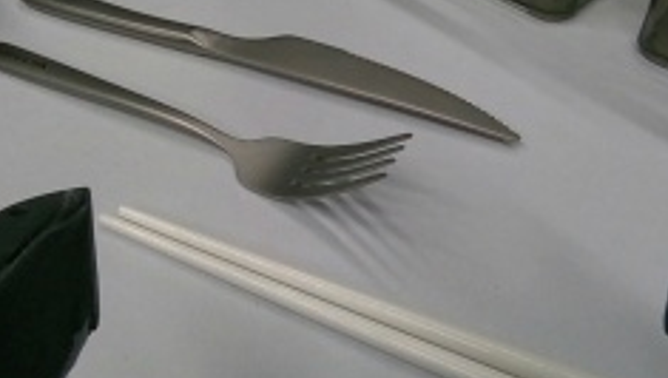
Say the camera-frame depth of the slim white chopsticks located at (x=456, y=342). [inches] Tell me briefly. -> Somewhere near 6.1 in.
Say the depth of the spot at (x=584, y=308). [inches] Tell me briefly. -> Somewhere near 6.2 in.
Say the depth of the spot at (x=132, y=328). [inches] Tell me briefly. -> Somewhere near 6.5 in.
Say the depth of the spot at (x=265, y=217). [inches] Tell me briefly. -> Somewhere near 7.3 in.
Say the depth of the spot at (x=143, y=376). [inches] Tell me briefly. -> Somewhere near 6.1 in.
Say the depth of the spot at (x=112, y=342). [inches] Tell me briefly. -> Somewhere near 6.4 in.
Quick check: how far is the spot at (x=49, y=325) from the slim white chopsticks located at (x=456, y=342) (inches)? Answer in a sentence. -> They're about 4.1 in apart.
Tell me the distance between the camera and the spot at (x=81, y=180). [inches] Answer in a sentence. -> It's 7.9 in away.
